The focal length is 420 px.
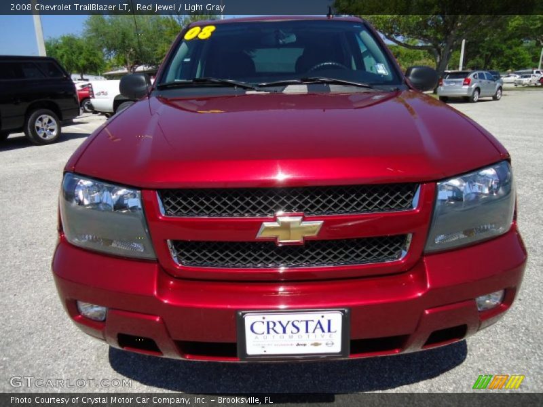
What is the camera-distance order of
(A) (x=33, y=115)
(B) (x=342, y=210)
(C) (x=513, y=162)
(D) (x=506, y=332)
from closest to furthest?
(B) (x=342, y=210)
(D) (x=506, y=332)
(C) (x=513, y=162)
(A) (x=33, y=115)

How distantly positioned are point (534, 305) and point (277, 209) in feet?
6.37

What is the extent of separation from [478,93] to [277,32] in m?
20.4

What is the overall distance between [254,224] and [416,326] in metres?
0.68

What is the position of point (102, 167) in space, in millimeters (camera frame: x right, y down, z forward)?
(-635, -136, 1570)

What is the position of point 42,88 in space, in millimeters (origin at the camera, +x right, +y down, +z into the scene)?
(-4820, -2421, 8812)

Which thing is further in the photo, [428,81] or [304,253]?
[428,81]

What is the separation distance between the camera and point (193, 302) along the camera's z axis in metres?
1.45

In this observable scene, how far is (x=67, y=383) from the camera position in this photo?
1973mm

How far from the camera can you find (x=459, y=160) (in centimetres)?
152

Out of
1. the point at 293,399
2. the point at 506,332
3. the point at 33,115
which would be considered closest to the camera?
the point at 293,399

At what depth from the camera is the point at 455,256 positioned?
1.52m

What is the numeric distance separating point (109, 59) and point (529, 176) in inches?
2070

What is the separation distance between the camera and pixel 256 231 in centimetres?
144

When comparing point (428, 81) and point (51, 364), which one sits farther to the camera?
point (428, 81)

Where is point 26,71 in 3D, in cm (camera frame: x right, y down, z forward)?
(-505, -272, 864)

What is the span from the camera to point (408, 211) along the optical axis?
146 cm

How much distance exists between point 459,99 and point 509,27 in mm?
15939

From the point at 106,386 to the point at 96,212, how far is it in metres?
0.93

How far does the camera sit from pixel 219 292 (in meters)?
1.48

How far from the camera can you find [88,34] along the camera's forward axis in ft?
147

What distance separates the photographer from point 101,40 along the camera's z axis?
4409cm

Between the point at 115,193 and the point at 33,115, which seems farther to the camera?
the point at 33,115
